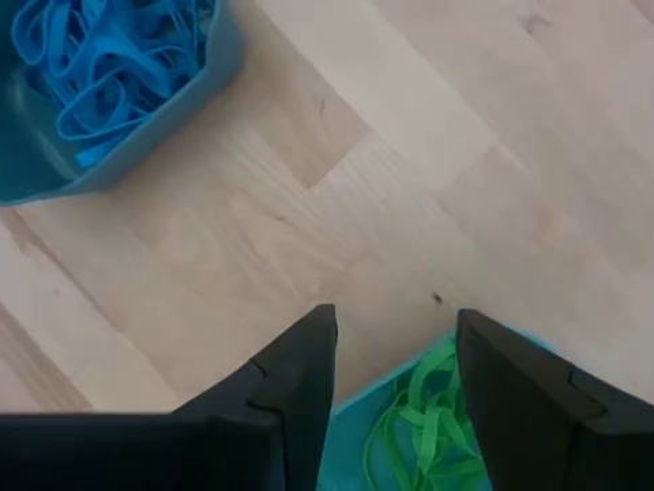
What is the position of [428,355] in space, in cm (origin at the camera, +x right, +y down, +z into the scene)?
(4.8, 5.2, 20.5)

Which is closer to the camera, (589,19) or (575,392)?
(575,392)

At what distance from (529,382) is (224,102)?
0.229m

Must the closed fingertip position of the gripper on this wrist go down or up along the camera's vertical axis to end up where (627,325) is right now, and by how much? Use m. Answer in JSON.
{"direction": "down", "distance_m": 0.024}

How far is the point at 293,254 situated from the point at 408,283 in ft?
0.217

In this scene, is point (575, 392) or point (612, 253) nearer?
point (575, 392)

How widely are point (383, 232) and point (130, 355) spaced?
16.8 centimetres

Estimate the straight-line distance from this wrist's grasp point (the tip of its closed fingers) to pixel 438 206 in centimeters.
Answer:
14.2

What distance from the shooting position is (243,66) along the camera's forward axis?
0.818 ft

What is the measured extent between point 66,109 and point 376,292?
0.602 ft

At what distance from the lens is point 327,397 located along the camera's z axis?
0.091 m

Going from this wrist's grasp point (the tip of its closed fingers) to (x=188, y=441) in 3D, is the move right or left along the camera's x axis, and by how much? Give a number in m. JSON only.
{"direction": "left", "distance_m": 0.029}

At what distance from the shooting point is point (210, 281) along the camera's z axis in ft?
0.854

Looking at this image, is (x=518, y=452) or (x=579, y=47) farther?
(x=579, y=47)

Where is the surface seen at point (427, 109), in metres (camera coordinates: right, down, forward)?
(0.054, -0.073, 0.235)

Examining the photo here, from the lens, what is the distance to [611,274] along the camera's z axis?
0.736 feet

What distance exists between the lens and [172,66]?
0.233 m

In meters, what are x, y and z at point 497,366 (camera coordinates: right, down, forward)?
(0.032, 0.022, 0.079)

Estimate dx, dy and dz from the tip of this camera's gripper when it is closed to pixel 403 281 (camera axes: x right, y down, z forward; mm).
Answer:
(25, 1, 134)

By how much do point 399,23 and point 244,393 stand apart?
22.7 cm

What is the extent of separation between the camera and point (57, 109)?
262 mm

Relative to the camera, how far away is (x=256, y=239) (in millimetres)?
254

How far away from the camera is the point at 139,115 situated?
0.233 metres

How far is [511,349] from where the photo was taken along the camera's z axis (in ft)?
0.259

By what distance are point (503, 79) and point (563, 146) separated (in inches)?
1.87
